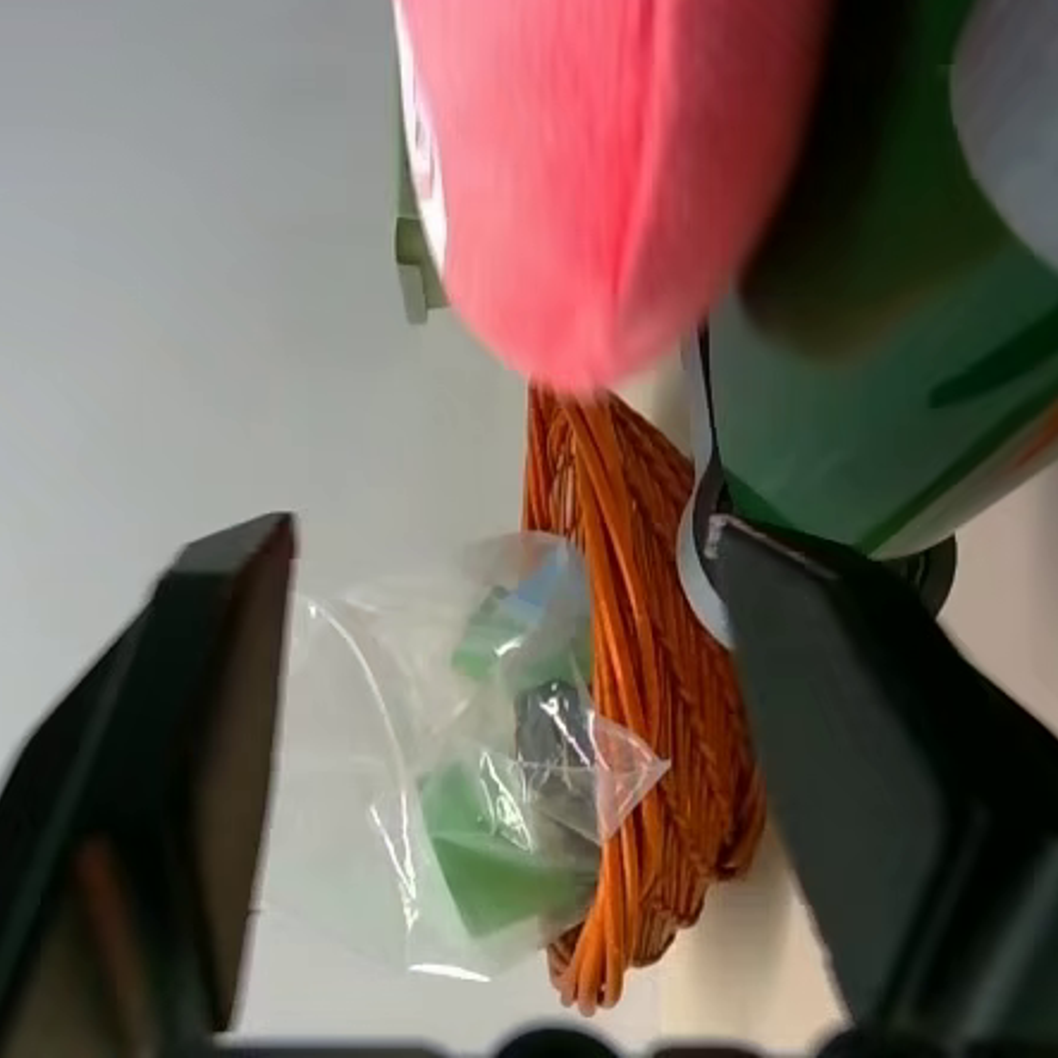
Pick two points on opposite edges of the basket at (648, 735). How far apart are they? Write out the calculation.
Physical size ~ 19.5 cm
Endpoints: (629, 406), (661, 954)
Size in pixels = sqrt((661 - 629)**2 + (954 - 406)**2) = 549 px
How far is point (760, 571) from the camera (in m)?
0.099
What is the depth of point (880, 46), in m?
0.087
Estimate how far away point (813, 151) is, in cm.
9.8
